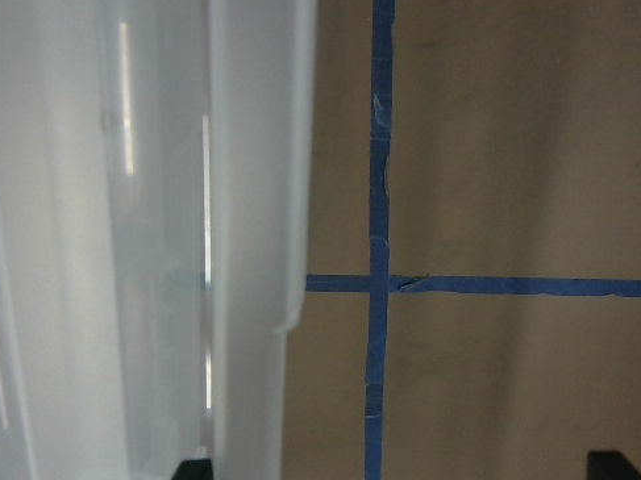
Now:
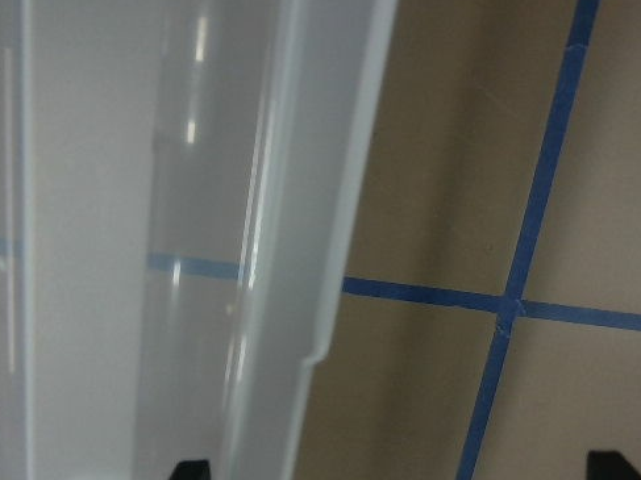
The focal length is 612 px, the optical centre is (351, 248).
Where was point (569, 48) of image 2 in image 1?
out of view
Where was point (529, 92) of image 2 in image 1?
out of view
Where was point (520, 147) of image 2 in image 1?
out of view
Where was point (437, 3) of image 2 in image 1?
out of view
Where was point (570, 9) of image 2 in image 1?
out of view
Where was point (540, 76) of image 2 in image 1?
out of view
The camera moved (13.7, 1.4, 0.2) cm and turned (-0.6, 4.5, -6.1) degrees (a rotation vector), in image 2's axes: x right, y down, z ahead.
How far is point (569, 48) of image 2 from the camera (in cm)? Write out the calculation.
Match in image 1: out of view, so can't triangulate
Depth by eye ≈ 28.6 cm
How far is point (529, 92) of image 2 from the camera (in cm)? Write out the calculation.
Match in image 1: out of view, so can't triangulate
Depth by eye ≈ 29.4 cm
